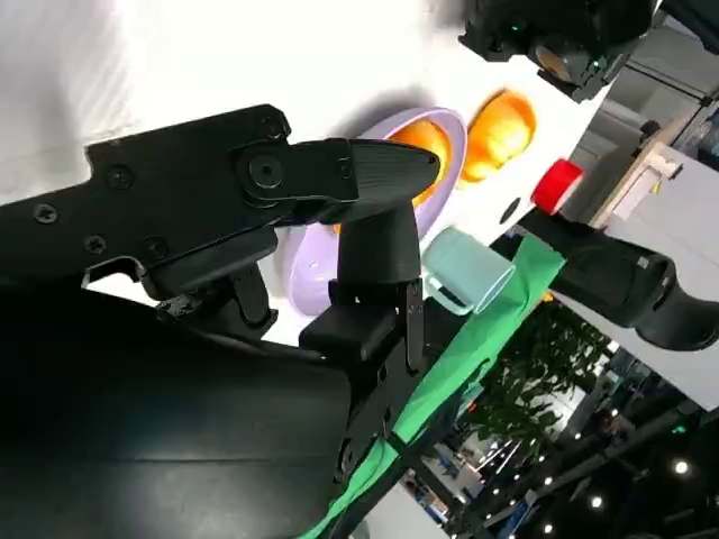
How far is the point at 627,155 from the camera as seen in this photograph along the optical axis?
2.030m

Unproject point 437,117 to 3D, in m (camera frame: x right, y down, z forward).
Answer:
(0.053, -0.108, 0.302)

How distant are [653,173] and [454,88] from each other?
2.058 metres

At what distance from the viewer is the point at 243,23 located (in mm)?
182

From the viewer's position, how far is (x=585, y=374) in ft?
13.841

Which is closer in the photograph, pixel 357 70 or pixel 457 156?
pixel 357 70

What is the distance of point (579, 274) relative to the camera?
1.464 m

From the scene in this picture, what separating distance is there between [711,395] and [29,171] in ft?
10.376

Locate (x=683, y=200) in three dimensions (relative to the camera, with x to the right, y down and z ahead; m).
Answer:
(1.585, -0.359, 2.132)

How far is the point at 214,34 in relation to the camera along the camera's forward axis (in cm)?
17.6

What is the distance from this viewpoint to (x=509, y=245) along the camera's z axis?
119.9cm

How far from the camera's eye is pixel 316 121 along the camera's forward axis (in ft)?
0.825

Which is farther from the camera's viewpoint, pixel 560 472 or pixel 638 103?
pixel 560 472

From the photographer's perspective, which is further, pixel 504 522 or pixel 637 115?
pixel 504 522

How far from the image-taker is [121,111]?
0.167 metres

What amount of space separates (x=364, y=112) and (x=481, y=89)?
0.517ft

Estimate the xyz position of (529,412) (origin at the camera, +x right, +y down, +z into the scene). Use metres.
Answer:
(1.614, 1.323, 4.159)

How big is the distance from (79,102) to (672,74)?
258.1 cm

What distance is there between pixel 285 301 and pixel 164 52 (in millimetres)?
217

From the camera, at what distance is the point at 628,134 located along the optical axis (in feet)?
6.638

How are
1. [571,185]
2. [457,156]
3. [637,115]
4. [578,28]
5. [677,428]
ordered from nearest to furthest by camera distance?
[578,28]
[457,156]
[571,185]
[637,115]
[677,428]

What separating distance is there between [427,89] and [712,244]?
8.042 feet

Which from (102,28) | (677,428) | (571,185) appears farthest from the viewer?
(677,428)
